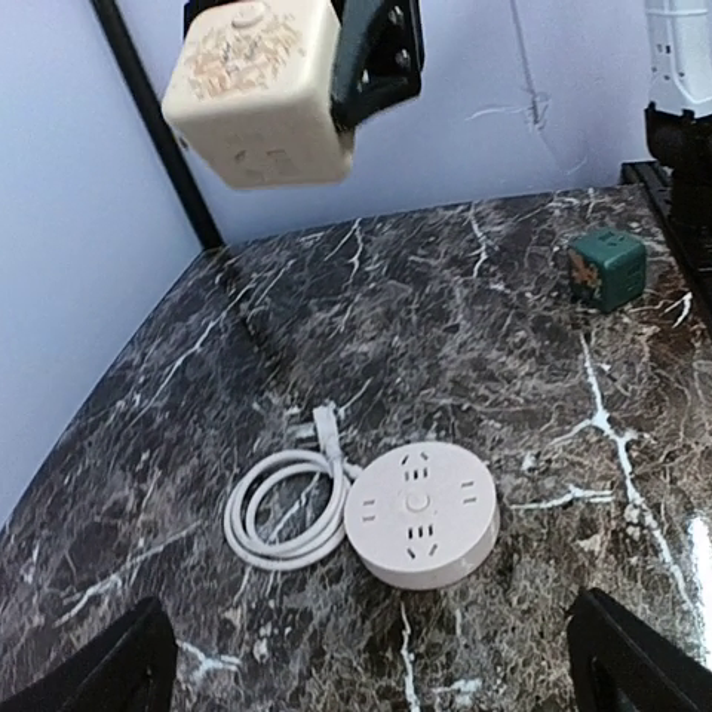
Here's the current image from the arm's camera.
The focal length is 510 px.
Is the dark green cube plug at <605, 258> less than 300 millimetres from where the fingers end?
No.
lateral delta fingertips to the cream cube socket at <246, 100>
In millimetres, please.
It comes to 39 millimetres to the left.
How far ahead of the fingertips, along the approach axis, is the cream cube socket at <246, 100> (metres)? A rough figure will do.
0.10 metres in the pointing direction.
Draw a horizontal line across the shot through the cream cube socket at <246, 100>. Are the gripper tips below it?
Yes.
